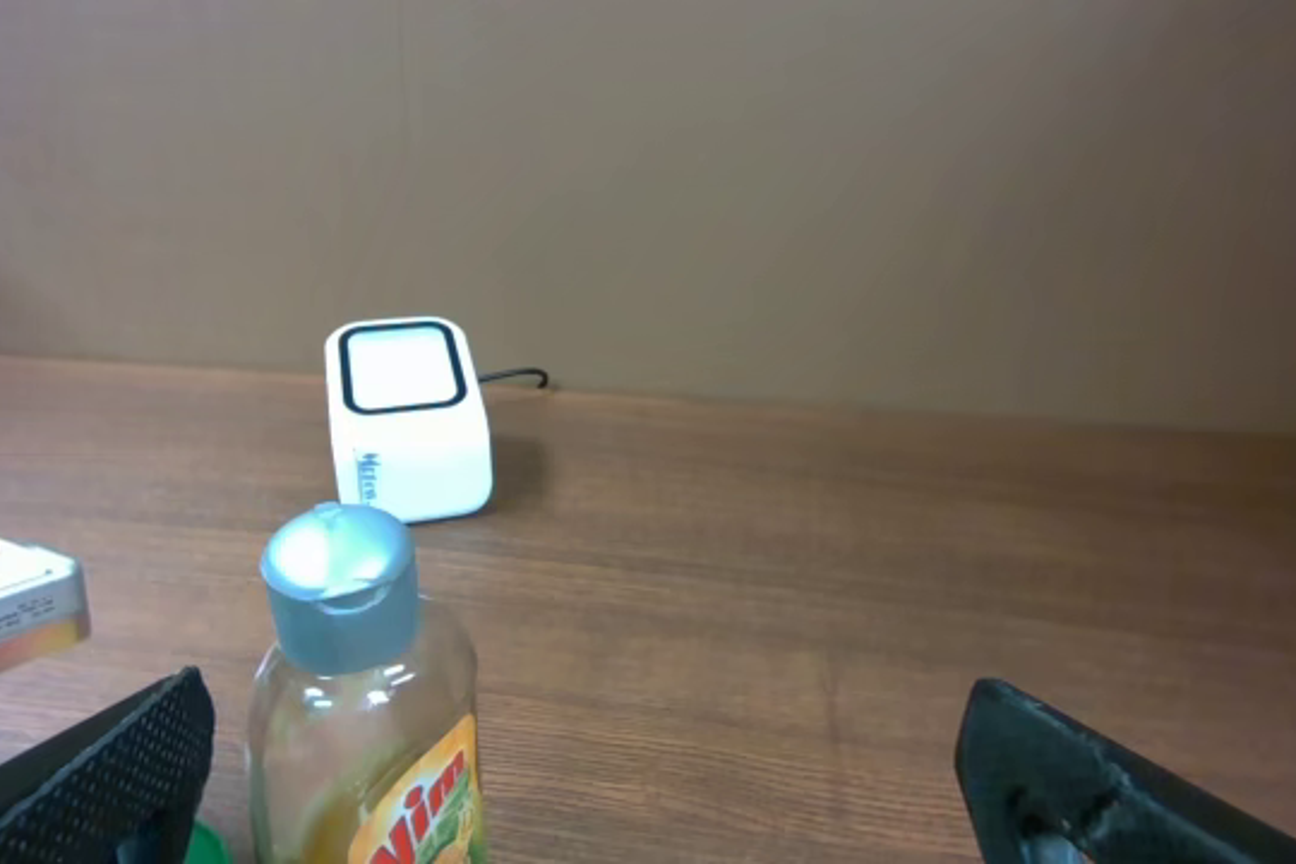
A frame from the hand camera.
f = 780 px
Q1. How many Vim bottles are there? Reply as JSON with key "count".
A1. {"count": 1}

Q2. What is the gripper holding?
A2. The gripper doesn't appear to be holding anything.

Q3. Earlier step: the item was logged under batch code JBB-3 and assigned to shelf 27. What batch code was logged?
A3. The batch code logged was JBB-3.

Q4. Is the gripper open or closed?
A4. Wide open

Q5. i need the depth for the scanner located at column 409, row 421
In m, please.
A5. 0.450

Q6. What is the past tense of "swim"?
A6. Swam

